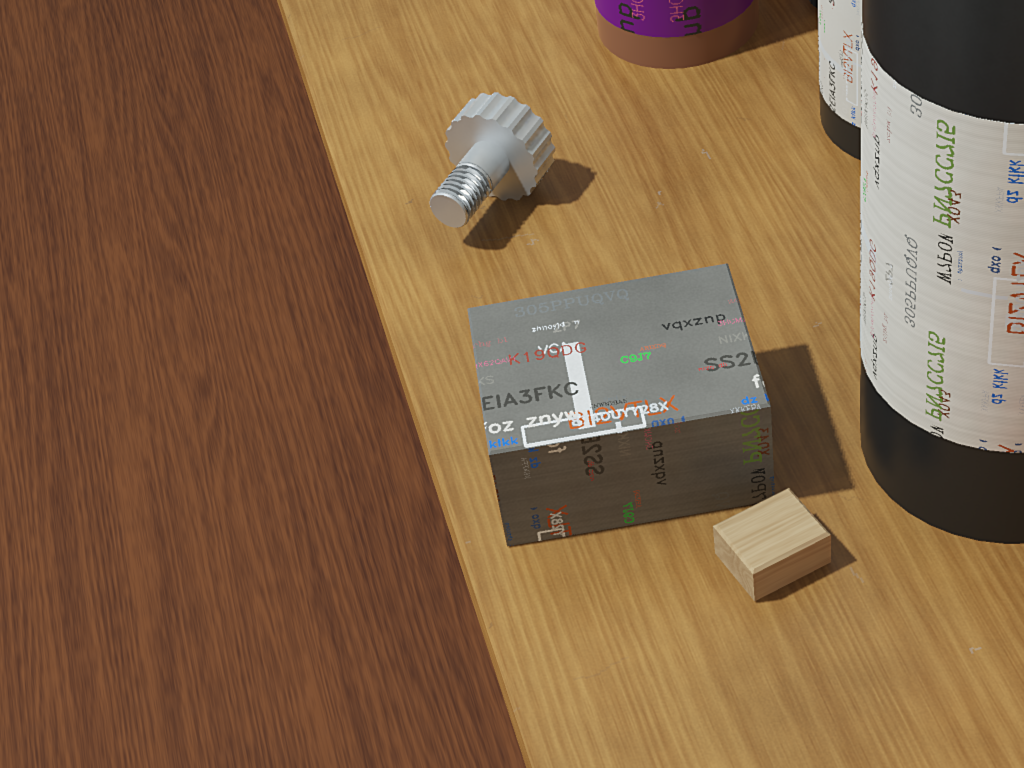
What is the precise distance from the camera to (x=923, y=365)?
524 mm

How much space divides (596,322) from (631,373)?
0.083 ft

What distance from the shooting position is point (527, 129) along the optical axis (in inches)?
26.60

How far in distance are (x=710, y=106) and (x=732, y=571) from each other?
8.96 inches

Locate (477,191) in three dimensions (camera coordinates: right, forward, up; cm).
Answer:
(-1.2, 67.1, 6.8)

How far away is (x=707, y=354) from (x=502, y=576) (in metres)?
0.091

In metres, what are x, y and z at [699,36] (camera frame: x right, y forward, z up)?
(0.072, 0.732, 0.134)

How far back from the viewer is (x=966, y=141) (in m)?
0.462

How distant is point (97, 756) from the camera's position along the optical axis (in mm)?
1545

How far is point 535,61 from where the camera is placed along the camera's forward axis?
2.485ft

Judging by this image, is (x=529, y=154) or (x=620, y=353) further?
(x=529, y=154)

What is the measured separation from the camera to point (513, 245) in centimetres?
68.1

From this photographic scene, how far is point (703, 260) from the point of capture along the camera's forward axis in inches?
26.09

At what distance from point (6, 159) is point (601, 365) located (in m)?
1.690

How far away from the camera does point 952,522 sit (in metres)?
0.561

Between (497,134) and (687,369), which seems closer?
(687,369)

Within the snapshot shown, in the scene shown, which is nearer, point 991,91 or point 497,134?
point 991,91
